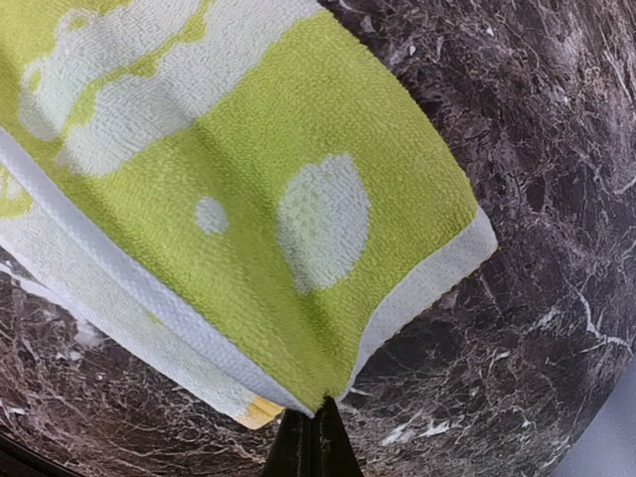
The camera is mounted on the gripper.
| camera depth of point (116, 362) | 0.111 m |
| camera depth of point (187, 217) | 0.089 m |
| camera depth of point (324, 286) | 0.106 m |
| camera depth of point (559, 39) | 0.123 m |
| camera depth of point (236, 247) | 0.094 m |
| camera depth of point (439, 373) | 0.149 m |
